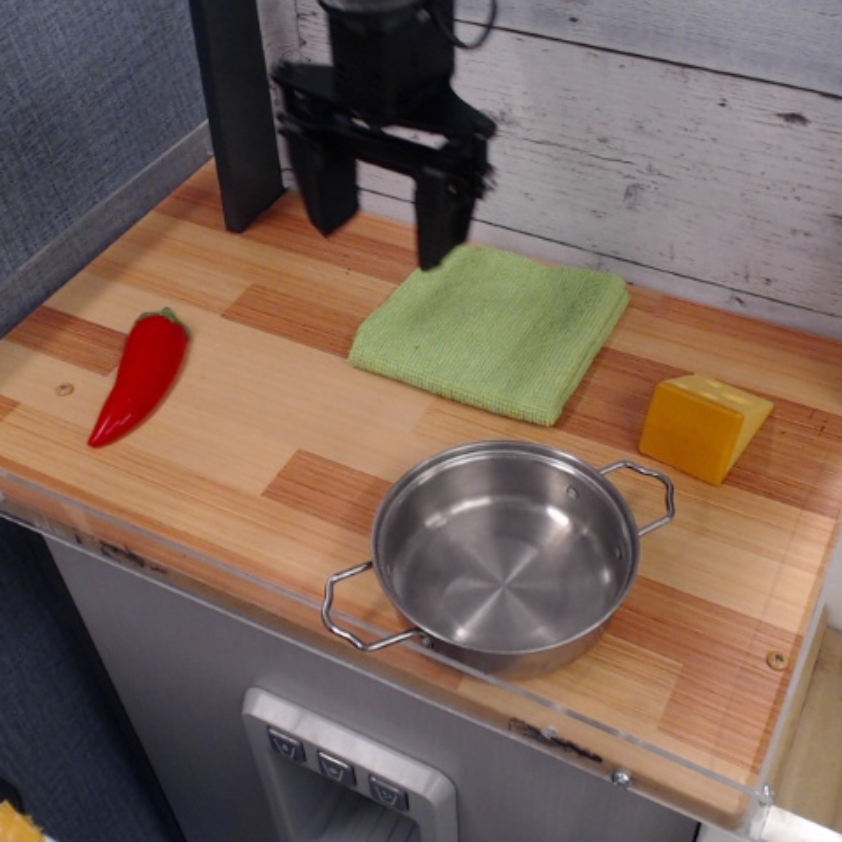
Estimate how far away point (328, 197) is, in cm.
46.3
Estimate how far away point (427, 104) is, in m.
0.417
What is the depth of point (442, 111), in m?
0.412
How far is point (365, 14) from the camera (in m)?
0.378
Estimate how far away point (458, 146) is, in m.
0.414
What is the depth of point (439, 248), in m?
0.435
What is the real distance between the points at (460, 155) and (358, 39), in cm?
5.7
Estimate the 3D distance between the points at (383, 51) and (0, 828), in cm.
28.2
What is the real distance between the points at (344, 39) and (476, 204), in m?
0.084
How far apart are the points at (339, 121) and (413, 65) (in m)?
0.050
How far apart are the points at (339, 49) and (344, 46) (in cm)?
0.3
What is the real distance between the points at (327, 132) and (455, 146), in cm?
6.1
